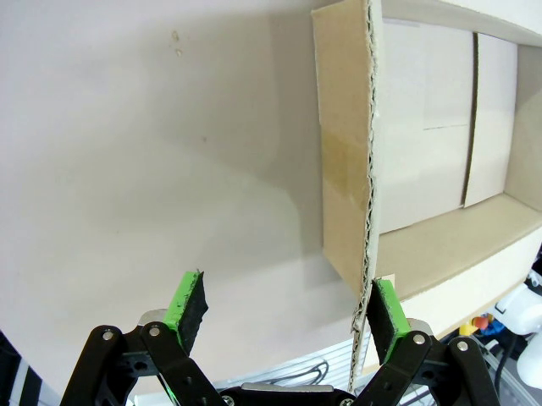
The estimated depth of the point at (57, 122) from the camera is 21.0 centimetres.
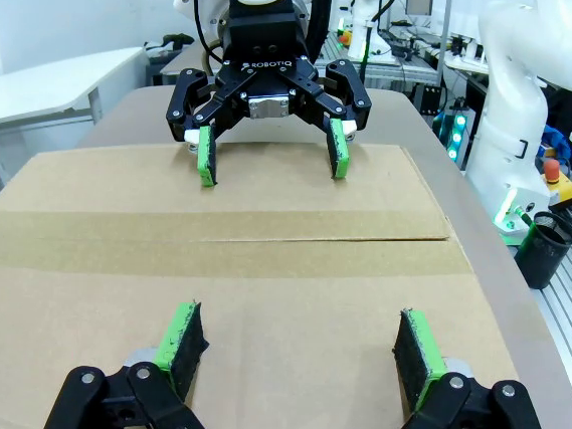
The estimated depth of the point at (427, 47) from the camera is 163.2 centimetres.
